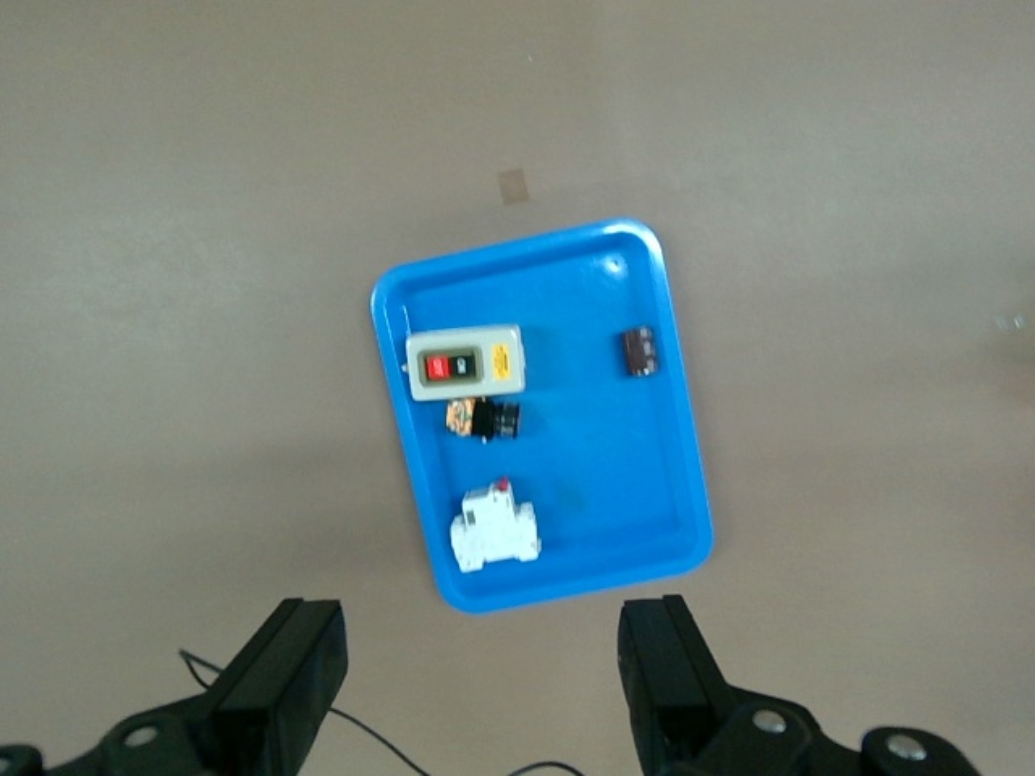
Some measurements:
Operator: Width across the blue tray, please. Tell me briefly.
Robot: Looks like 26.6 centimetres.
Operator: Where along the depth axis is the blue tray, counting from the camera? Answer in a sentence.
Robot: The blue tray sits about 60.7 centimetres away.
